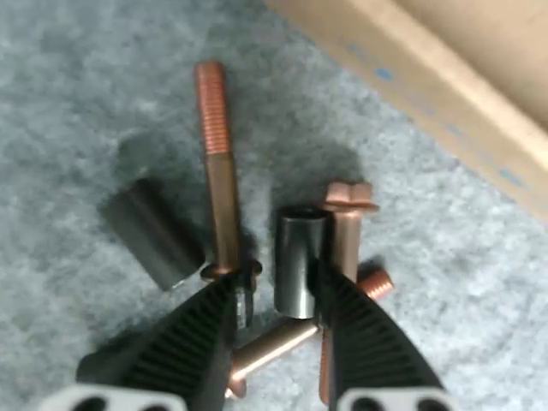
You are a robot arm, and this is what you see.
| pixel [352, 369] distance from viewpoint | 3.3 inches |
| range the upright dark sleeve seen at [300, 261] to the long copper bolt seen at [218, 171] | 1.5 inches |
| pixel [37, 344] vs the upright dark sleeve seen at [300, 261] farther | Pixel [37, 344] |
